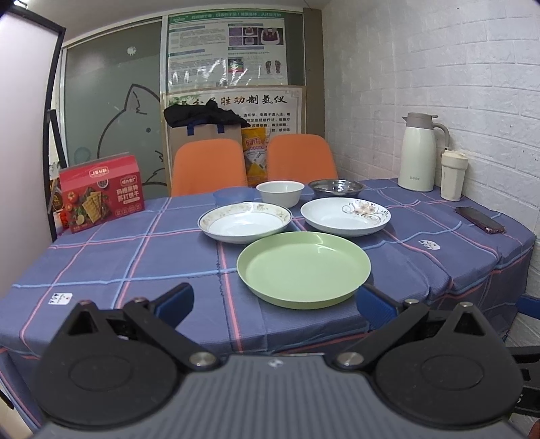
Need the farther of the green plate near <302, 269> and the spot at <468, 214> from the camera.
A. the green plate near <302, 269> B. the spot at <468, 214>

B. the spot at <468, 214>

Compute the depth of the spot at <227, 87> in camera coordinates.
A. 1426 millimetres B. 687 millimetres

A. 1426 millimetres

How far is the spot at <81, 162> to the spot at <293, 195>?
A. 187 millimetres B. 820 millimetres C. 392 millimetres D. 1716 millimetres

D. 1716 millimetres

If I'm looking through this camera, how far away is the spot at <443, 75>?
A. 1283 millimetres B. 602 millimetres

B. 602 millimetres

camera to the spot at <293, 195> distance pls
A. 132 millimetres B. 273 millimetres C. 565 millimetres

C. 565 millimetres

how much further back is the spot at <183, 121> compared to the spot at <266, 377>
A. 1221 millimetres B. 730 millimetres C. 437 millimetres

A. 1221 millimetres

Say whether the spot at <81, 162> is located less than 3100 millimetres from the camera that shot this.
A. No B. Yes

B. Yes

